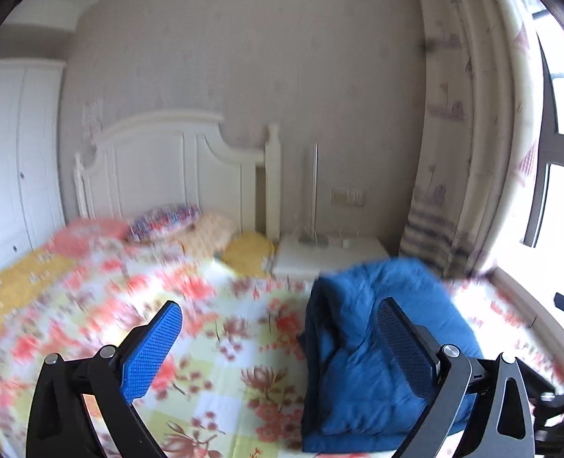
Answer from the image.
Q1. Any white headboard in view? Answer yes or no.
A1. Yes

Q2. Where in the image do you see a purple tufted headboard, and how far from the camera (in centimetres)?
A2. Purple tufted headboard not visible

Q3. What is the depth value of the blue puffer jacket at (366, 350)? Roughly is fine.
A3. 23 centimetres

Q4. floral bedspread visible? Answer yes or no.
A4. Yes

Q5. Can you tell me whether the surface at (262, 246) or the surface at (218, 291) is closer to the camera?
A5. The surface at (218, 291)

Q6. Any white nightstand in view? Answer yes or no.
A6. Yes

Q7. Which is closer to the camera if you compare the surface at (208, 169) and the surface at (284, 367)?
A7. The surface at (284, 367)

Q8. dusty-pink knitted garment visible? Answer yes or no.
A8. No

